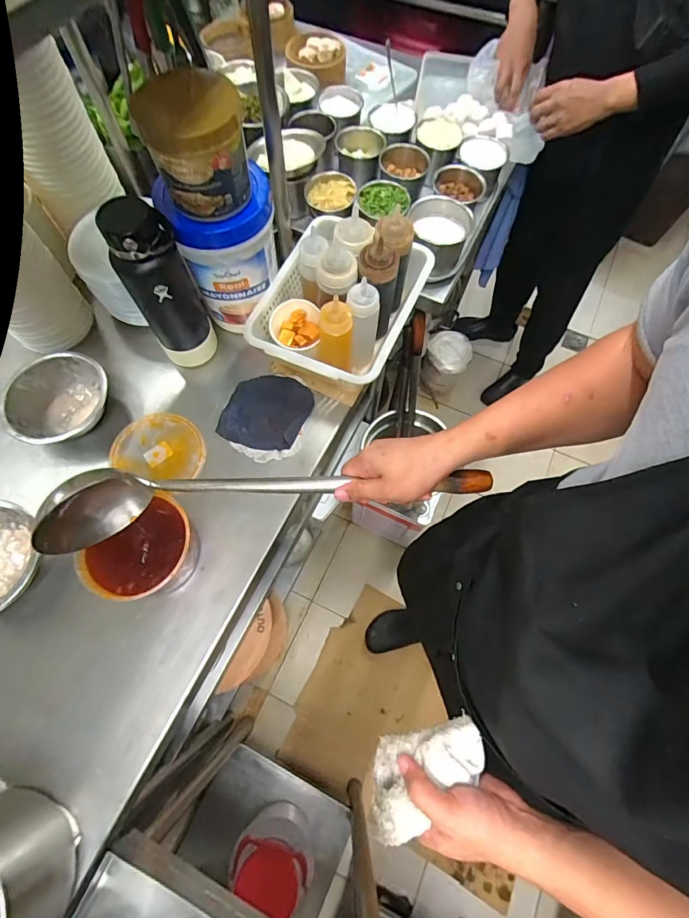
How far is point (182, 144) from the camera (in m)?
0.455
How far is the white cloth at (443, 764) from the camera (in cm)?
41.5
